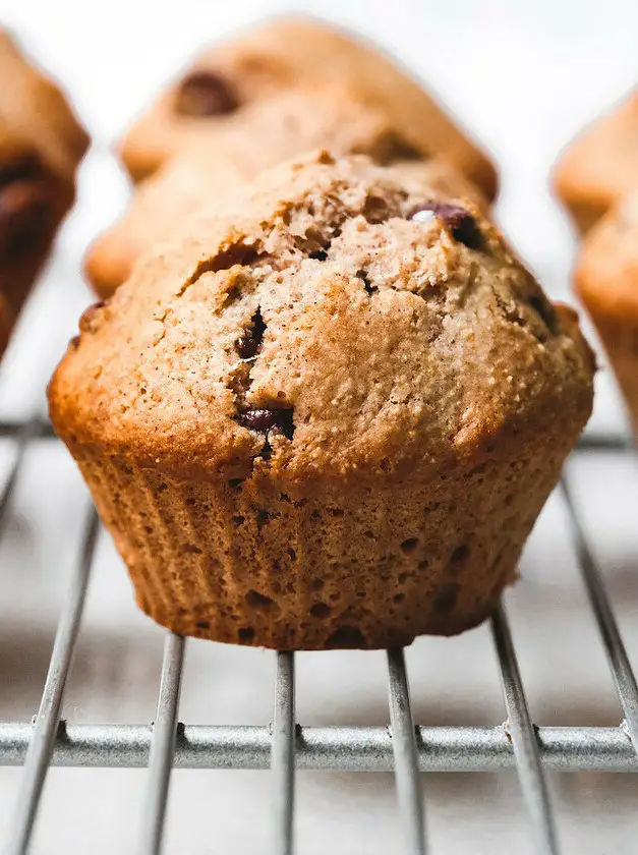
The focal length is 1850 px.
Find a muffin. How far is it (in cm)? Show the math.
Location: (326, 413)
Edges: (94, 491), (574, 328)
Span in the image = √((574 - 94)² + (491 - 328)²) = 507 px
True span ≈ 6.5 cm
Distance = focal length × true span / span in the image = 1850 × 6.5 / 507 = 23.7 cm
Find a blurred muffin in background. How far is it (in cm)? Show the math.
Location: (256, 155)
Edges: (89, 252), (400, 127)
Span in the image = √((400 - 89)² + (252 - 127)²) = 335 px
True span ≈ 5.4 cm
Distance = focal length × true span / span in the image = 1850 × 5.4 / 335 = 29.8 cm
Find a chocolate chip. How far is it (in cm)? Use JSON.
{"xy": [452, 221], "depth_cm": 24.5}
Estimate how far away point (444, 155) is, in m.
0.310
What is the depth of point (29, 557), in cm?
31.4
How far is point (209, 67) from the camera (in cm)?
31.9
